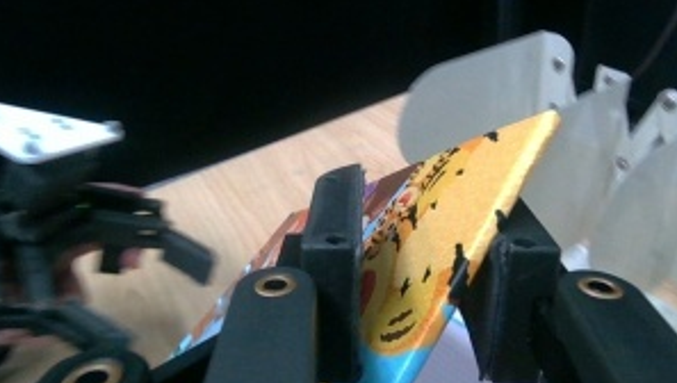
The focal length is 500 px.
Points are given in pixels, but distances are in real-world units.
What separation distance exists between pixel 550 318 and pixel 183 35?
1042mm

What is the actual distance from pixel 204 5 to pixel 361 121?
538 mm

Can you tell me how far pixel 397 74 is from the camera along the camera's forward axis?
1.355 m

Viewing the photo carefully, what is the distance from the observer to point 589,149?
0.321 metres

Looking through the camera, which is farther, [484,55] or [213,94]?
[213,94]

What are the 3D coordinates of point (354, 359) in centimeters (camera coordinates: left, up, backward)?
(-0.3, -2.7, -8.0)

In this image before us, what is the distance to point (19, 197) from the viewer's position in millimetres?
275

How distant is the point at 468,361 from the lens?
0.338 meters

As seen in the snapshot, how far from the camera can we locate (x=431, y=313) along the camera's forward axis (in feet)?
0.258

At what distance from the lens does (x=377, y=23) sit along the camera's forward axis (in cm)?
124.6

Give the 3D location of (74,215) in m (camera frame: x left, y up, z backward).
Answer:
(0.160, -0.014, -0.306)

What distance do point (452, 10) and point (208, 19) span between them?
0.697 m

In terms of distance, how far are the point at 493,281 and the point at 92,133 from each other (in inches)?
10.67

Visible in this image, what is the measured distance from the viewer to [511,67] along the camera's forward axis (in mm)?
355

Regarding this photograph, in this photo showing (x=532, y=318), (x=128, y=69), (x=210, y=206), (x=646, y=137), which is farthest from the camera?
(x=128, y=69)

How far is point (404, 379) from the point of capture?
75mm

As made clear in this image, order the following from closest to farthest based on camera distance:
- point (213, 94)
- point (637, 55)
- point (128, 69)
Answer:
point (128, 69)
point (213, 94)
point (637, 55)

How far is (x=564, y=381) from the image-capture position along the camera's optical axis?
6.9 centimetres

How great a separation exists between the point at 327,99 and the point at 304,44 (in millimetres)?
156

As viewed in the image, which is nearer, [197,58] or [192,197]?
[192,197]

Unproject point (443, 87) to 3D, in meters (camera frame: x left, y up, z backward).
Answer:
(-0.073, 0.072, -0.339)

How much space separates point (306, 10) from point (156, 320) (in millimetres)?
881

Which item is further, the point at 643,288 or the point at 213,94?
the point at 213,94
